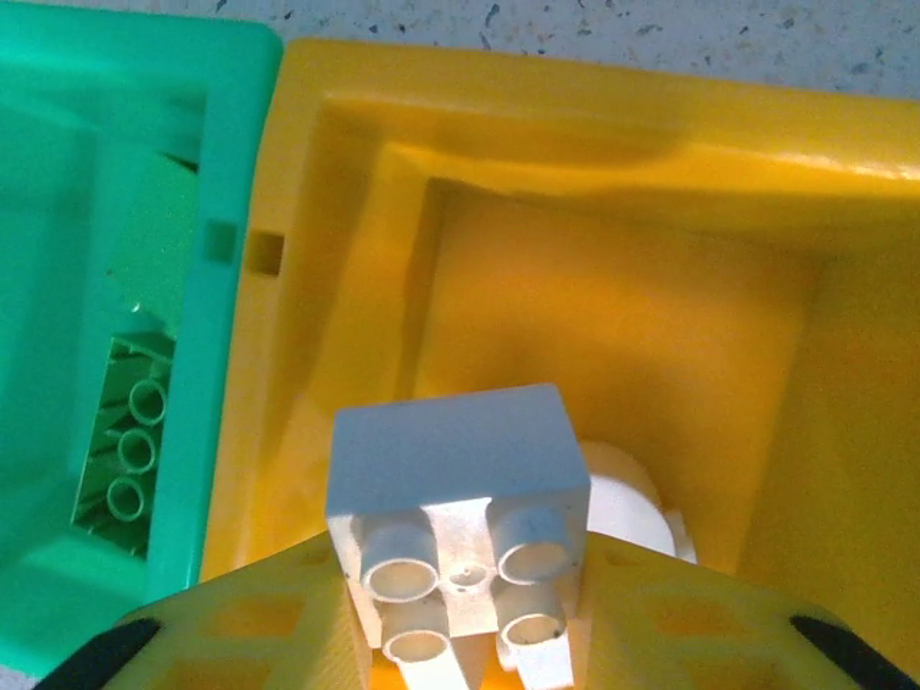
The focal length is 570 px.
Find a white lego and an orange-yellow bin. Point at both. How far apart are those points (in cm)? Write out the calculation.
White lego: at (457, 496), depth ≈ 6.8 cm
Orange-yellow bin: at (682, 250), depth ≈ 14.7 cm
Offset across the image ≈ 7.3 cm
Depth offset = 14.7 - 6.8 = 7.9 cm
Distance = √(offset across the image² + depth offset²) = √(7.3² + 7.9²) = 10.8 cm
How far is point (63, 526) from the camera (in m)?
0.199
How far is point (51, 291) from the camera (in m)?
0.177
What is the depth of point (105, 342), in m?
0.189
